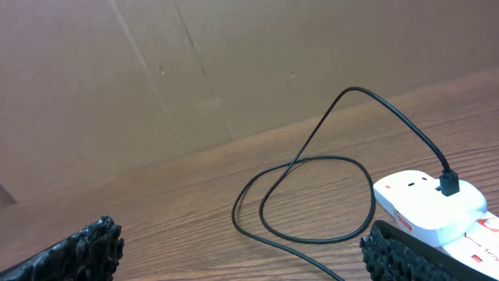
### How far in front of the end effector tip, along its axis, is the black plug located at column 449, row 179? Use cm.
11.5

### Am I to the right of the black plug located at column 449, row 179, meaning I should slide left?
no

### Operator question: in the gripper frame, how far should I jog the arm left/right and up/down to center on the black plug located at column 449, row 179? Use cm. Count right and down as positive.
17.7, 5.2

